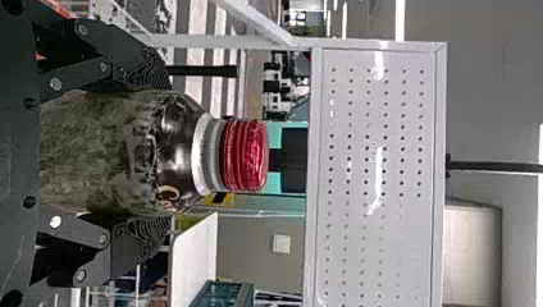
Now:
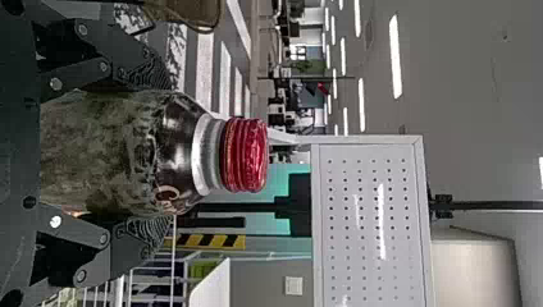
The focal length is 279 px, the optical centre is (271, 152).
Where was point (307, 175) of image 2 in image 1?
[304, 130]
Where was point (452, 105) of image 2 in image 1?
[454, 73]
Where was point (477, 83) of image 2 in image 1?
[483, 49]
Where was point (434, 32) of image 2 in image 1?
out of view
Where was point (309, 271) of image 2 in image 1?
[299, 233]
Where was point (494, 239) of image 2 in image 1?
[483, 207]
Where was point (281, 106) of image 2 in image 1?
[277, 73]
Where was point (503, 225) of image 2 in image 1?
[493, 194]
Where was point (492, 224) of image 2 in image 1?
[481, 193]
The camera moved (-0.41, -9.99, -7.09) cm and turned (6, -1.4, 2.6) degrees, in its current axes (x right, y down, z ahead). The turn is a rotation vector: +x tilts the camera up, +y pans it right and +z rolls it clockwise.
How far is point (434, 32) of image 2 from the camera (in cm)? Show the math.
In image 1: out of view, so can't triangulate
Estimated depth ≈ 320.6 cm
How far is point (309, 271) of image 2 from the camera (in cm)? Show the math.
In image 1: (299, 233)
Lens distortion: small
Without the rotation = (299, 233) rotated by (-6, 1.4, -2.6) degrees = (312, 264)
Disparity in y = 264 − 271 = -7 px, too small to triangulate
Estimated depth ≈ 205.0 cm
